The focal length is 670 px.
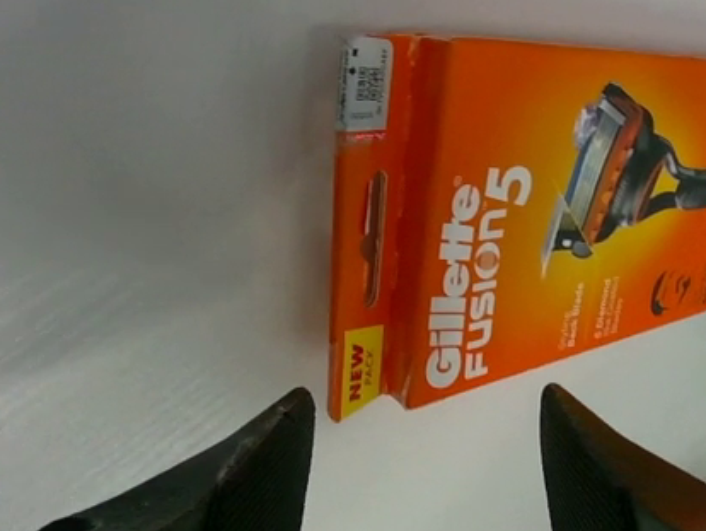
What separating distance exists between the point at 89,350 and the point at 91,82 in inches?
2.31

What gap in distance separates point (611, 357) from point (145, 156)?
0.711 ft

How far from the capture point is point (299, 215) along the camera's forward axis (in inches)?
6.90

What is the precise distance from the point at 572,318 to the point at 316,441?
93 mm

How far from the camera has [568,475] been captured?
110mm

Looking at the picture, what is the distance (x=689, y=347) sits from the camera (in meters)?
0.325

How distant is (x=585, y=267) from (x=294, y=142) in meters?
0.104

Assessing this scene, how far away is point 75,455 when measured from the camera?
16.4cm

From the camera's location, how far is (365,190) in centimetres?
16.0

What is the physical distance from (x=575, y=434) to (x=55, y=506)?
128 mm

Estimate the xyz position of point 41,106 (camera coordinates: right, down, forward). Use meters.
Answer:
(-0.059, -0.030, 0.137)

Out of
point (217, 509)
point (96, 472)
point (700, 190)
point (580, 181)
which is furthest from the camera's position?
point (700, 190)

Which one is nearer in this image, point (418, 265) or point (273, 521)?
point (273, 521)

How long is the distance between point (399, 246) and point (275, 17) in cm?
6.1

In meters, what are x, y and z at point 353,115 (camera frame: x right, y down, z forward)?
(0.001, -0.033, 0.151)

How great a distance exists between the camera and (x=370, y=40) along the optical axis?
0.487ft

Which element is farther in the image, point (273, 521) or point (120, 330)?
point (120, 330)

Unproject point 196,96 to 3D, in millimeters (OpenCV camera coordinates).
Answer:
(-33, -36, 152)

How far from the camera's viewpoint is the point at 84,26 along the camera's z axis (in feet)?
0.448

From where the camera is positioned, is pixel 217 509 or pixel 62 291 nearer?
pixel 217 509

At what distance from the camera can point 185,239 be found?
0.530 feet

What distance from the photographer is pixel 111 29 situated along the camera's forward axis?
0.139 metres

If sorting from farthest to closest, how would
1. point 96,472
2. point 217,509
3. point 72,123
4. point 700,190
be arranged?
point 700,190, point 96,472, point 72,123, point 217,509
